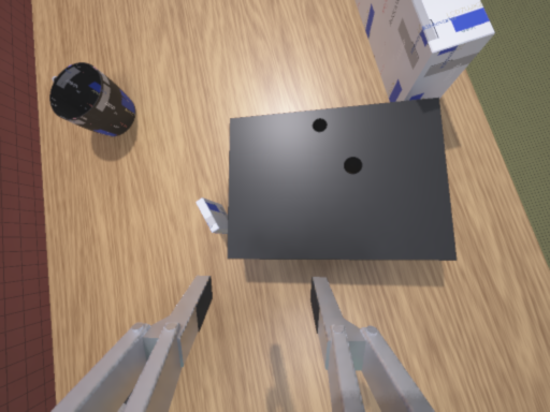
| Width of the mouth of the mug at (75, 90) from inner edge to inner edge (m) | 0.08 |
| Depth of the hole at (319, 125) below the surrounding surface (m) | 0.03 |
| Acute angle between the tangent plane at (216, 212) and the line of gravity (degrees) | 1 |
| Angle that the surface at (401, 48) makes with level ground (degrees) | 90 |
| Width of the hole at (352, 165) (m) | 0.02 |
